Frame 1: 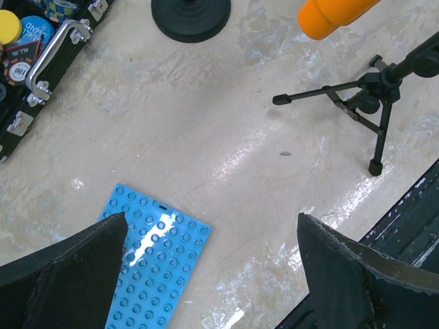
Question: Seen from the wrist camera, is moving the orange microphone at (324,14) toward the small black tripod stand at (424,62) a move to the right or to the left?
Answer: Right

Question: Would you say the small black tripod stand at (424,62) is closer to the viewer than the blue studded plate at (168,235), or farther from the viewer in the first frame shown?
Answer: Closer

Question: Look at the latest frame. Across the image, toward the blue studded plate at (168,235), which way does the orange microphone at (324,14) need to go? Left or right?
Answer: Left

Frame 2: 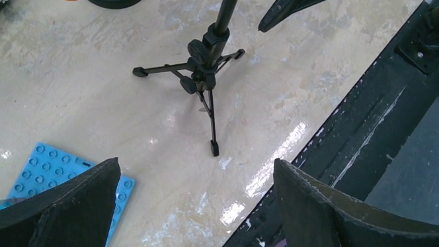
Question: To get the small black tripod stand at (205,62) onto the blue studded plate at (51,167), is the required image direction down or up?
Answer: Down

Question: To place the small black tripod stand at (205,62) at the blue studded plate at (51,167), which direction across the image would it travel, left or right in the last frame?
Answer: Left

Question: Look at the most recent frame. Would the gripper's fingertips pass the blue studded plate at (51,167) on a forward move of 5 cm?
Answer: No

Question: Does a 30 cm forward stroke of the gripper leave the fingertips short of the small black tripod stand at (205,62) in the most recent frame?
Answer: No

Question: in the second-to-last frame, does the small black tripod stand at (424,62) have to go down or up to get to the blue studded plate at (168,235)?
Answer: Down

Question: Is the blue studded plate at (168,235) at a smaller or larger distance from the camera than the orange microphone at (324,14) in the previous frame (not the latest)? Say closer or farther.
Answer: Farther

